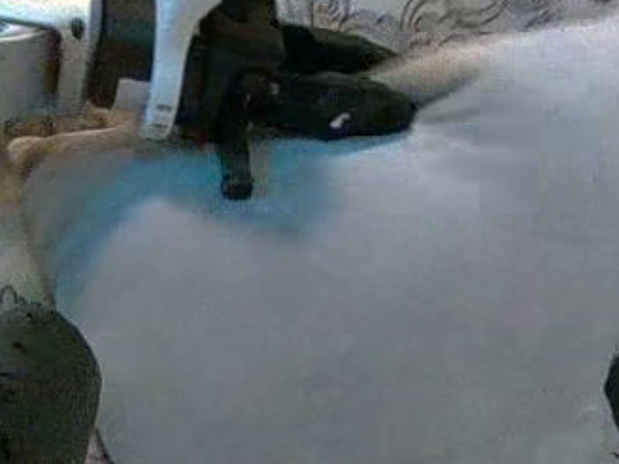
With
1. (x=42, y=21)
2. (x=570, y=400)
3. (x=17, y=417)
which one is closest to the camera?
(x=17, y=417)

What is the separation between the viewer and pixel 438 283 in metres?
0.33

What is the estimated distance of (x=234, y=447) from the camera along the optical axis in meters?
0.32

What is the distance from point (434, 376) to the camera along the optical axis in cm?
32.6

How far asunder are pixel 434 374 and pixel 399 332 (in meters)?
0.02

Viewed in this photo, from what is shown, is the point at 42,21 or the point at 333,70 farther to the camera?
the point at 333,70

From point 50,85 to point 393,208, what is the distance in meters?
0.14

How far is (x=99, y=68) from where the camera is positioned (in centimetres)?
29.8

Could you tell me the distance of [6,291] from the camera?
36.5 cm

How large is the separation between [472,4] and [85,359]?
0.36m

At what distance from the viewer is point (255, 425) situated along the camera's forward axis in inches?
12.49

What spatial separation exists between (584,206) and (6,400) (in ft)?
1.00

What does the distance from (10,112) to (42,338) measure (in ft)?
0.76

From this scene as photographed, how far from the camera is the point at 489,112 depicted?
34.4 cm

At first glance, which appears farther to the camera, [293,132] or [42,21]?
[293,132]

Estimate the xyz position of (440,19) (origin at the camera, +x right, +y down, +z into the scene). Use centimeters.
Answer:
(6.7, -10.8, 41.1)

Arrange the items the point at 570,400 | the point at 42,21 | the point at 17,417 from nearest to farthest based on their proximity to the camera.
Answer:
the point at 17,417, the point at 42,21, the point at 570,400

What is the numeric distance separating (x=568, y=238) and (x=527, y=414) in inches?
3.11

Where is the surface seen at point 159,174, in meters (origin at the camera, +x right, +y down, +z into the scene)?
(-0.065, -0.024, 0.335)

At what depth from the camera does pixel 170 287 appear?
1.057ft

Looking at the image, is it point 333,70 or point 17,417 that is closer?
point 17,417

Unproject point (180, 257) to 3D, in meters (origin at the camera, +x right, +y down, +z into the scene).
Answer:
(-0.055, 0.011, 0.323)

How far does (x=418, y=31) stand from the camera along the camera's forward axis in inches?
16.27
